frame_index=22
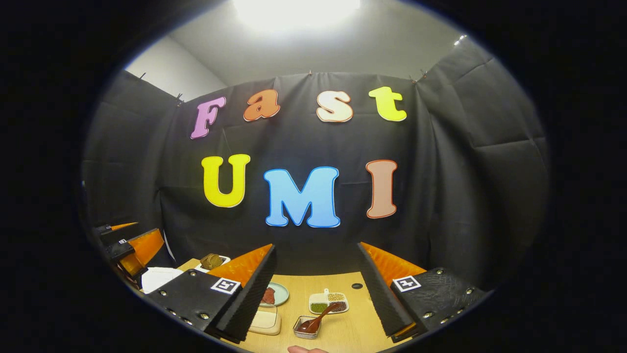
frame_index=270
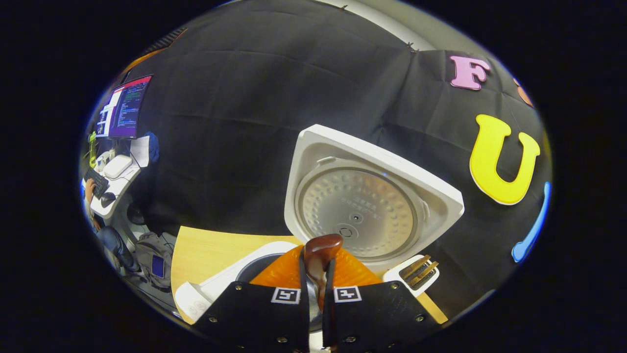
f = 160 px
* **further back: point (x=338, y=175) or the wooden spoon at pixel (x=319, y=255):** point (x=338, y=175)
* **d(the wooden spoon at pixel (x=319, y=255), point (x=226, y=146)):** 0.882 metres
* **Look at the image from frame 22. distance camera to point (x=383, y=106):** 0.734 metres
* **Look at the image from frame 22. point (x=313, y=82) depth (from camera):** 0.782 metres
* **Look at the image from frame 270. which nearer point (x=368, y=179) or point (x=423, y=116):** point (x=368, y=179)
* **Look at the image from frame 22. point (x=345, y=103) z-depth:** 0.752 metres
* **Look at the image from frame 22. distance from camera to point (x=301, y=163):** 0.726 metres
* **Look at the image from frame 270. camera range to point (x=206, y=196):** 0.861 metres
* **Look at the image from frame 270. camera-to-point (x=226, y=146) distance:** 0.770 metres
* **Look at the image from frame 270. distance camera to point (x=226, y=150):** 0.781 metres
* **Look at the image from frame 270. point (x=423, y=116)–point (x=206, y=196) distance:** 1.307 metres
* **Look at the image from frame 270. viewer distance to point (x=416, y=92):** 0.491 metres
